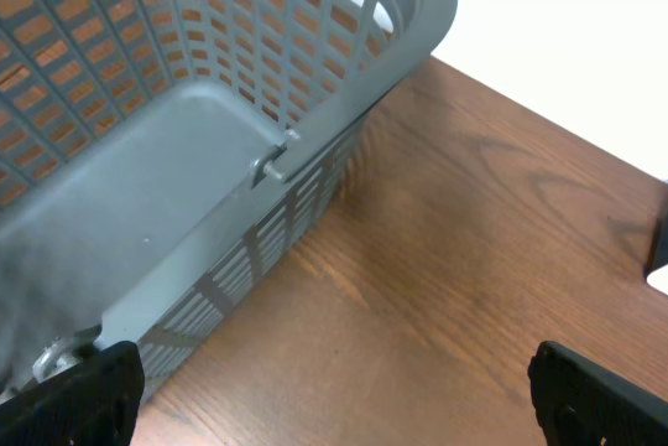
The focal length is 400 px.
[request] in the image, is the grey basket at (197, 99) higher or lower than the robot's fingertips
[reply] higher
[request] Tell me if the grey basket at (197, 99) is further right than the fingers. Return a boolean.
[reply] false
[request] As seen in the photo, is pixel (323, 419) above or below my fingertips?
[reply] below
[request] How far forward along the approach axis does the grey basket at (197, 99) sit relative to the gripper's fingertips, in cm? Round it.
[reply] 41 centimetres
